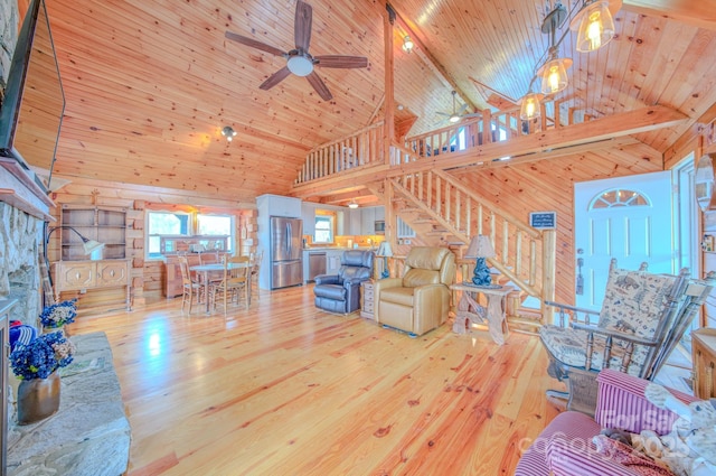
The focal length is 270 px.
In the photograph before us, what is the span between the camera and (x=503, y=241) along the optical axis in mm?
3541

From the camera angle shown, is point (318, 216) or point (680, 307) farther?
point (318, 216)

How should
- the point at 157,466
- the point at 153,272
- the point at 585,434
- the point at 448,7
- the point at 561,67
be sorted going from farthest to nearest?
the point at 153,272 → the point at 448,7 → the point at 561,67 → the point at 157,466 → the point at 585,434

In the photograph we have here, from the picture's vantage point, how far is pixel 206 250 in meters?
5.73

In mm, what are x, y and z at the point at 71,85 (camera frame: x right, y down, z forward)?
(-3750, -1988, 3574)

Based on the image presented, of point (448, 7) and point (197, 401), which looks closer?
point (197, 401)

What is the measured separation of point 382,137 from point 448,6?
7.22 ft

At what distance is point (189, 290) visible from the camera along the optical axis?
4.21 metres

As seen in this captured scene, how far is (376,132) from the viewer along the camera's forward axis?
548 cm

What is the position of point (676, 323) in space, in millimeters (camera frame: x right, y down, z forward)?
(1768, 472, 1520)

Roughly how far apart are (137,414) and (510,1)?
196 inches

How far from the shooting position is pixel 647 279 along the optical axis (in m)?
1.92

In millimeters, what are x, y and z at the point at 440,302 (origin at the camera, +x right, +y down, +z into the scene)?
(1050, 829, 3492)

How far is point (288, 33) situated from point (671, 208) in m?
5.92

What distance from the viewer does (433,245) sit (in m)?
4.39

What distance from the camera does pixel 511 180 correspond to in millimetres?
5020

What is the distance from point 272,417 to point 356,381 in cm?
71

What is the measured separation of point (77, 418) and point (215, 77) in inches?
178

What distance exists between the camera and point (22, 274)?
1.90m

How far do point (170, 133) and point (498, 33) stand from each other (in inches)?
205

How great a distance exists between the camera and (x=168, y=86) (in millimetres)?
4035

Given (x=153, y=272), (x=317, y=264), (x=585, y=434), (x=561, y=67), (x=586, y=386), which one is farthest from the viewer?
(x=317, y=264)

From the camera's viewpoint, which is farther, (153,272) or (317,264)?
(317,264)
